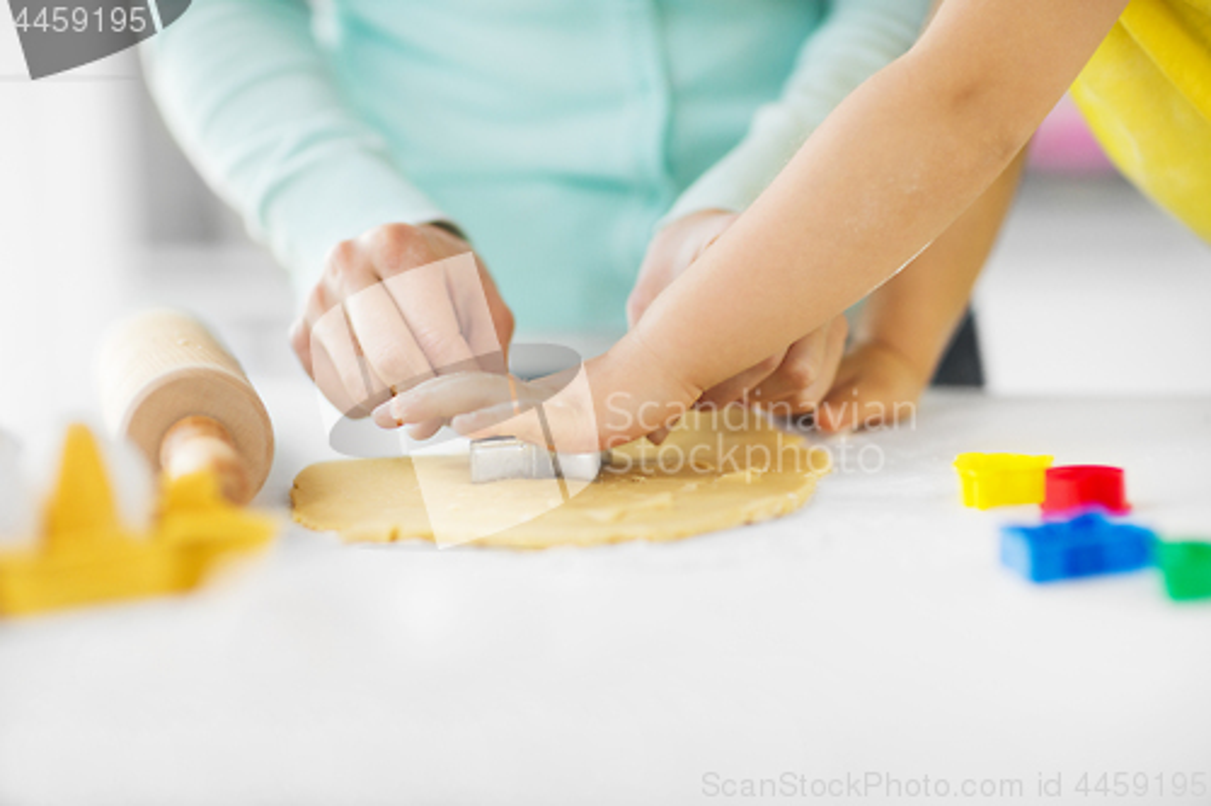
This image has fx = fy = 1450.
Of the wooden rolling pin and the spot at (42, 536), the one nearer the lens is the spot at (42, 536).
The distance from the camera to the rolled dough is 59.4 cm.
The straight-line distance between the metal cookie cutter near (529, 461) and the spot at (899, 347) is 28.9 cm.
